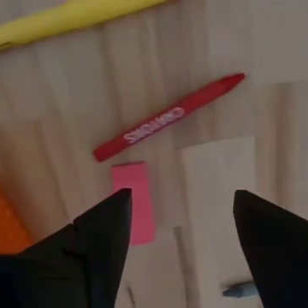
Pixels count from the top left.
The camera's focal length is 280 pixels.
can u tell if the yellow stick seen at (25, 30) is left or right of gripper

left

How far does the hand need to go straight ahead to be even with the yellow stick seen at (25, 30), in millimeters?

around 33 mm

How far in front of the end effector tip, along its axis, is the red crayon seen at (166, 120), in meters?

around 0.045 m

